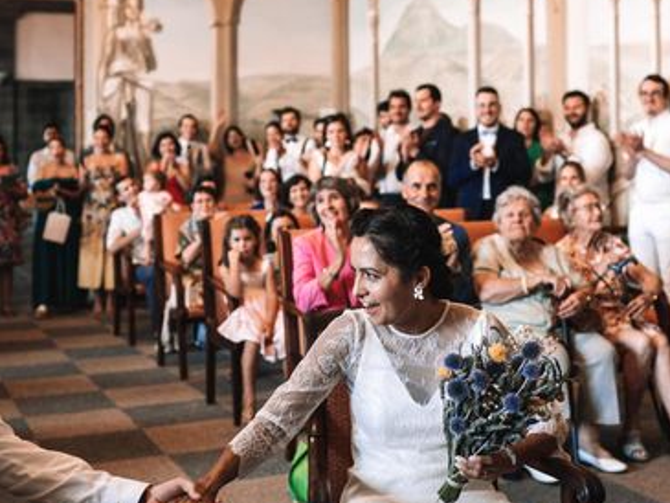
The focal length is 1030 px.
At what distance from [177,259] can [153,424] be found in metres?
1.71

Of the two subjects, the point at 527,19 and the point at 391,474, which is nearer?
the point at 391,474

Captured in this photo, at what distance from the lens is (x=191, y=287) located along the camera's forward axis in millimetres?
6190

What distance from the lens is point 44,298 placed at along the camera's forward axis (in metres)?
9.24

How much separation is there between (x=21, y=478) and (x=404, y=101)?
603cm

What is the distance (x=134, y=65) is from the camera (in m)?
10.5

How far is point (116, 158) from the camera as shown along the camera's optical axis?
932 cm

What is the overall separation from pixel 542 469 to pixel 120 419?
3.40 metres

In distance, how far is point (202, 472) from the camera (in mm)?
4230

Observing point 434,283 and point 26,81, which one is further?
point 26,81

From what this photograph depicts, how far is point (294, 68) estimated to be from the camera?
11353mm

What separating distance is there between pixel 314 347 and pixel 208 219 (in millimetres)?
3696

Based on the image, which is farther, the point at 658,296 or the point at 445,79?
the point at 445,79

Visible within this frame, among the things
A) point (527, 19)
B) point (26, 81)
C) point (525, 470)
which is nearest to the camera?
point (525, 470)

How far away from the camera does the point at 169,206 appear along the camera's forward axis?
26.7 feet

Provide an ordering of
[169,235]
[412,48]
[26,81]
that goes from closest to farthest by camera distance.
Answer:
[169,235] → [412,48] → [26,81]

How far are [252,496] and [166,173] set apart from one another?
542 centimetres

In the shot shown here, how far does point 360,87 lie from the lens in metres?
11.1

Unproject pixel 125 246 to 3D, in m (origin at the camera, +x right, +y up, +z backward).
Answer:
(-1.56, 0.03, -7.65)

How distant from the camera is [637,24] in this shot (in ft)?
23.7

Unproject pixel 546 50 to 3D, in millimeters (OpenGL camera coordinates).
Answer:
(1628, 1550, -7979)

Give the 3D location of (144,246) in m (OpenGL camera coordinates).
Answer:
(-1.44, 0.03, -7.71)

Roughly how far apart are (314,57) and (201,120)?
4.86 ft
